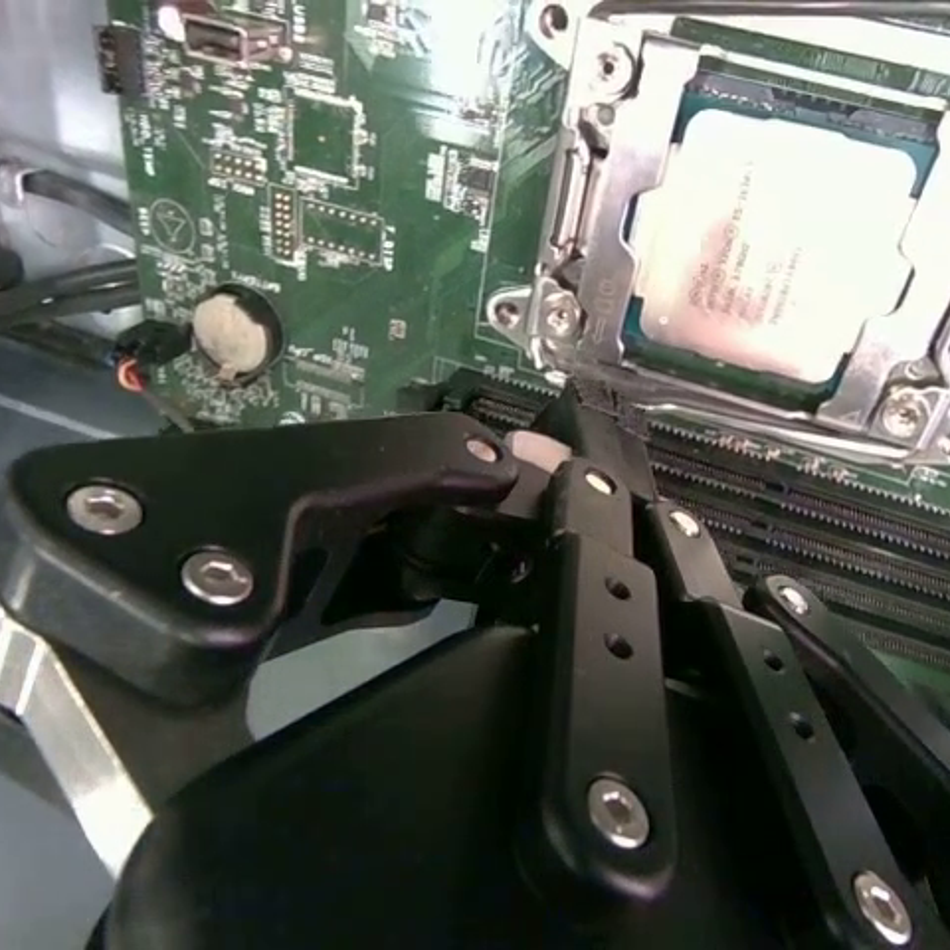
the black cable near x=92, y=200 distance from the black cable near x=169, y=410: 6 cm
